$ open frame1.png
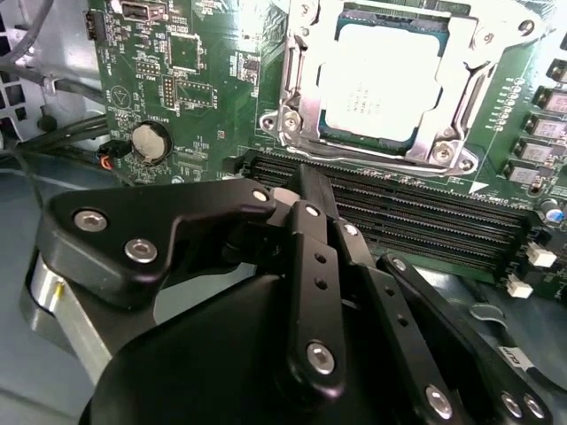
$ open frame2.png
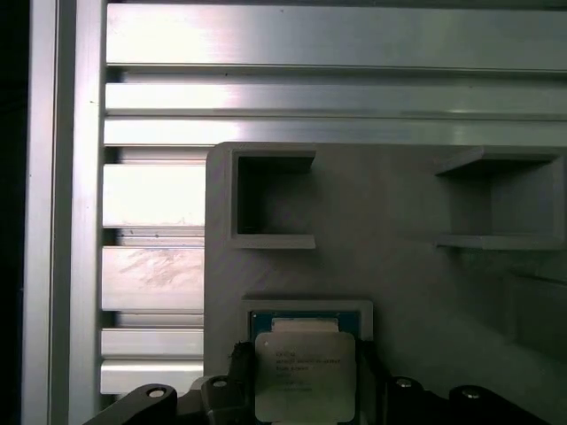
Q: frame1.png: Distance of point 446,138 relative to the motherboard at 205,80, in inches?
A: around 4.6 inches
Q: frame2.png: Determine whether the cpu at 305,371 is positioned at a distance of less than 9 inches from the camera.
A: yep
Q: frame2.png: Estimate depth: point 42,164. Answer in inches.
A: around 6.6 inches
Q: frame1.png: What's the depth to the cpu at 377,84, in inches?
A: around 5.7 inches
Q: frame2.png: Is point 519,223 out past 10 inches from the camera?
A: nope
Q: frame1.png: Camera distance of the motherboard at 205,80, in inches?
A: around 6.8 inches
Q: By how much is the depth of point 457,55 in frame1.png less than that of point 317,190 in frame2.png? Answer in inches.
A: 1.2 inches
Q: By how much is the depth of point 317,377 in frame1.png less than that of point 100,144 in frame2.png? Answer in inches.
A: 4.3 inches
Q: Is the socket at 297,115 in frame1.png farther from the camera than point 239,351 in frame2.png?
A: yep
